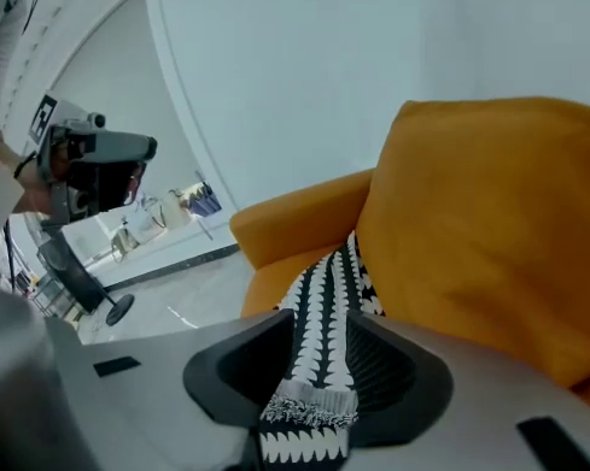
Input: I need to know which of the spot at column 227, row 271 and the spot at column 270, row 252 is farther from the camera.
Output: It's the spot at column 227, row 271.
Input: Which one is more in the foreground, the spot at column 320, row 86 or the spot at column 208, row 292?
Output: The spot at column 320, row 86.
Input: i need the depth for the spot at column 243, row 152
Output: About 1154 millimeters from the camera.
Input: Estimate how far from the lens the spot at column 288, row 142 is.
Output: 1116 millimeters, roughly.
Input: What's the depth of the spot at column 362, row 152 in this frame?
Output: That's 1102 millimeters.
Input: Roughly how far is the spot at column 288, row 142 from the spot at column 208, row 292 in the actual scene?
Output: 1180 millimeters or so.
